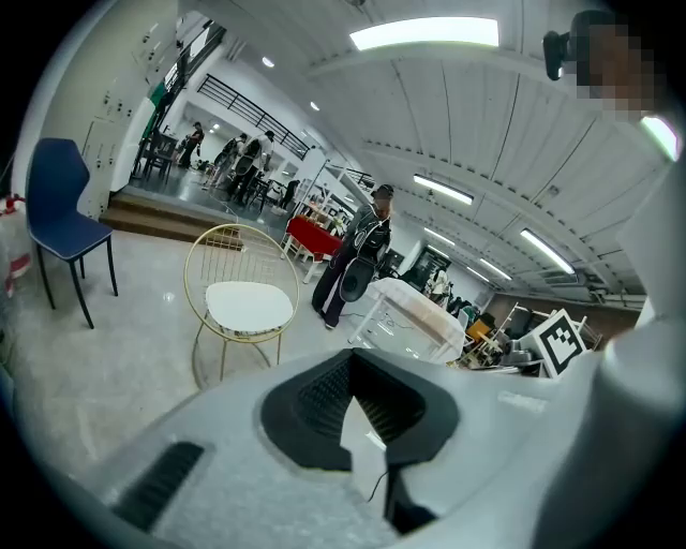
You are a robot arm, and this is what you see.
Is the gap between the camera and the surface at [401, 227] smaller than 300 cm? No
